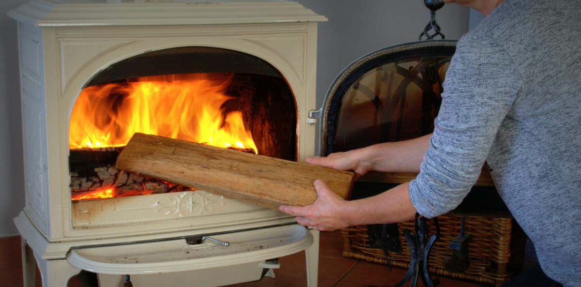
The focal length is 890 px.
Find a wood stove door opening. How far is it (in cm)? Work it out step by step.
Location: (177, 113)
Opposite edges: (69, 139), (288, 88)
Size in pixels = sqrt((288 - 69)**2 + (139 - 88)**2) = 225 px
Actual size ~ 40.3 cm
Distance = focal length * actual size / size in pixels = 890 * 40.3 / 225 = 159.4 cm
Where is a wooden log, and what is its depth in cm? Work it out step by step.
Location: (229, 171)
Opposite edges: (119, 154), (349, 192)
Size in pixels = sqrt((349 - 119)**2 + (192 - 154)**2) = 233 px
Actual size ~ 40.0 cm
Distance = focal length * actual size / size in pixels = 890 * 40.0 / 233 = 152.8 cm
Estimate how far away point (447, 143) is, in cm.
123.6
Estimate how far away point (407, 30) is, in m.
2.128
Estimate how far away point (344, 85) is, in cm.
163.2
